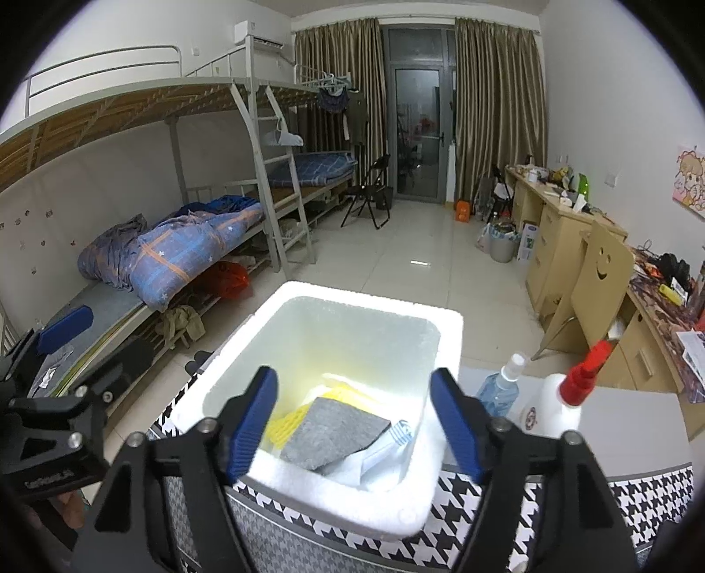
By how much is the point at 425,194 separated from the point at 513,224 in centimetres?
174.1

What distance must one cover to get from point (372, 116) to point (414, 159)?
81.9cm

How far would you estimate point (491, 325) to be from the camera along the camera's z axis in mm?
1516

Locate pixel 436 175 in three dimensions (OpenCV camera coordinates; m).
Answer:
(1.128, -1.691, 3.253)

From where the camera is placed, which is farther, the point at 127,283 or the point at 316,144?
the point at 316,144

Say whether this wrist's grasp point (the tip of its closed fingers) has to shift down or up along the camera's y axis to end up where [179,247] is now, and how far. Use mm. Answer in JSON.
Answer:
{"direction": "up", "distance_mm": 279}

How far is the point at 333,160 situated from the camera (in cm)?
303.8

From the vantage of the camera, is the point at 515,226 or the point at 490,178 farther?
the point at 490,178

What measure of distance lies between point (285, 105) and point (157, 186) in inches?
75.21

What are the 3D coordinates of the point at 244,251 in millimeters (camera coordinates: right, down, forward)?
(-934, -424, 2182)

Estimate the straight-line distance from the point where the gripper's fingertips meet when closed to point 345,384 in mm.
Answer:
182

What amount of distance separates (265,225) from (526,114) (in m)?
3.247

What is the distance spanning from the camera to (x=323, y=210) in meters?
2.940

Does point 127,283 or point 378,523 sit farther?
point 127,283

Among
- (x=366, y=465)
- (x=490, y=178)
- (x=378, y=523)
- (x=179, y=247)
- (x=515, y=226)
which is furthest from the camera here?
(x=490, y=178)

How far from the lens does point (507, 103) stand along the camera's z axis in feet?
7.281

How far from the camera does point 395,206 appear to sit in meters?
3.394

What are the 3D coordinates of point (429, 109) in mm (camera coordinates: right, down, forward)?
(998, -2483, 2761)

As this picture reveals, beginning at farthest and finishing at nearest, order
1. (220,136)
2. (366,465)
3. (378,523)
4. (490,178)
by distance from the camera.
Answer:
1. (490,178)
2. (220,136)
3. (366,465)
4. (378,523)

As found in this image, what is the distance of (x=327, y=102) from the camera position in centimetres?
211.9

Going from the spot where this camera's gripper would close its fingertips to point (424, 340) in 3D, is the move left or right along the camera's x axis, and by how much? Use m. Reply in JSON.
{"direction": "right", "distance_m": 0.061}

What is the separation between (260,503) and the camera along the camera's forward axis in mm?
220

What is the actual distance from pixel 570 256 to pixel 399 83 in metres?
3.045

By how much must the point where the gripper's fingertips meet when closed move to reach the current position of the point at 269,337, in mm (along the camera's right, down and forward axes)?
(-74, -4, 97)

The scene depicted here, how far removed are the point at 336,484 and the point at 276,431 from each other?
0.152m

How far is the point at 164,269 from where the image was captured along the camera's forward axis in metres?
0.958

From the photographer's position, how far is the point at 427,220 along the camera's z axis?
2933 millimetres
